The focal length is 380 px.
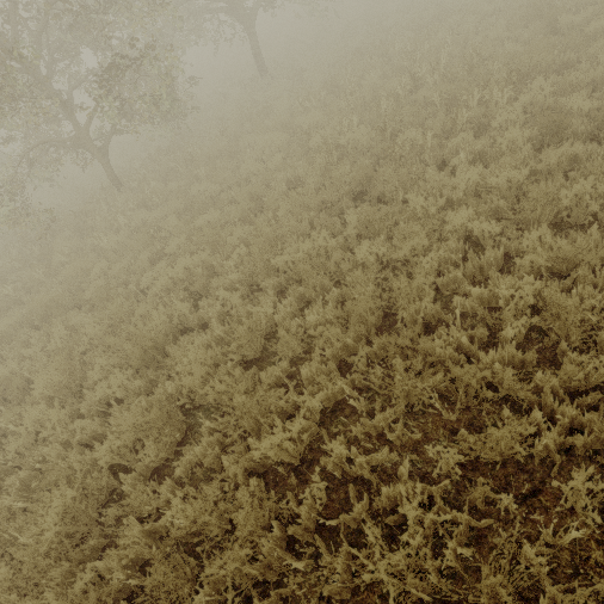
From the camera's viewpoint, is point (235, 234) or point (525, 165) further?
point (235, 234)

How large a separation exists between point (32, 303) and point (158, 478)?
19.4ft

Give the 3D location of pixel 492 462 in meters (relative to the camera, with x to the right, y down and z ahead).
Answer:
(1.79, 1.50, 3.45)

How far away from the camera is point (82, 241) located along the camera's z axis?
11.1 metres

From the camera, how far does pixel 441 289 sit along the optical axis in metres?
5.02

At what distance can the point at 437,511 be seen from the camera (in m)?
3.26

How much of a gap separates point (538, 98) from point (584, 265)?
162 inches

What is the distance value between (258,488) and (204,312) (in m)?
3.55

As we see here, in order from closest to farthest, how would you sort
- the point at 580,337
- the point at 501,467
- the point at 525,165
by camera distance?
1. the point at 501,467
2. the point at 580,337
3. the point at 525,165

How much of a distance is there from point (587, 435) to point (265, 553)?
302cm

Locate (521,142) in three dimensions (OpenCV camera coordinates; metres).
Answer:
(3.55, -2.57, 5.95)

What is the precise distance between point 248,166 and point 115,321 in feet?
17.3

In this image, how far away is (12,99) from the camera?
8.89m

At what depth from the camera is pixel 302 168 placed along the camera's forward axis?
345 inches

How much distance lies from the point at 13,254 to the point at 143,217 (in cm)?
466

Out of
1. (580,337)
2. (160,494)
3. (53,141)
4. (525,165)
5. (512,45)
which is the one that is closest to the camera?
(580,337)

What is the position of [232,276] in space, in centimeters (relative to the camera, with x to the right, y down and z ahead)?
(-122, -45, 690)

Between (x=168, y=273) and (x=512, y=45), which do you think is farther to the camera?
(x=512, y=45)

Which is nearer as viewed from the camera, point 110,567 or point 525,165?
point 110,567

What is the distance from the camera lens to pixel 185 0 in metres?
14.5

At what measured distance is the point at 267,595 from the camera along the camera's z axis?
350cm

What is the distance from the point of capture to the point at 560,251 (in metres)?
4.20

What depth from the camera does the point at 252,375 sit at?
5.31 m
